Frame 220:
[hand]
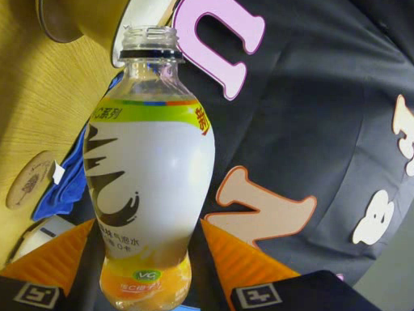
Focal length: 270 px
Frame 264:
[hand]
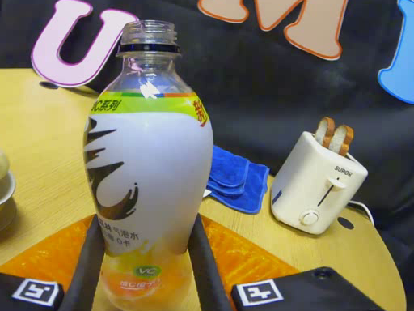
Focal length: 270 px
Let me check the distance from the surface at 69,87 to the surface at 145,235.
roughly 0.738 m
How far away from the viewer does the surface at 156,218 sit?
roughly 0.109 m
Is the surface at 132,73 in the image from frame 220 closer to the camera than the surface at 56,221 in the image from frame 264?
yes
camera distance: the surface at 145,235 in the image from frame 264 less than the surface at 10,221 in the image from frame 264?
yes
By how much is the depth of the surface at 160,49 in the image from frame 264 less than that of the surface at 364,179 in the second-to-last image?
0.728 m
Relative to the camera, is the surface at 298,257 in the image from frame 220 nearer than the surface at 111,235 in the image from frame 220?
no
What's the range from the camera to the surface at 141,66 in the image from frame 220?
roughly 0.100 m
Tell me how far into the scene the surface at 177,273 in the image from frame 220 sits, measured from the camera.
roughly 0.132 m
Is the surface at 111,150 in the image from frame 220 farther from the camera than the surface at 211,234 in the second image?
no
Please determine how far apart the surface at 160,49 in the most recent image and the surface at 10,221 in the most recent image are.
roughly 0.261 m
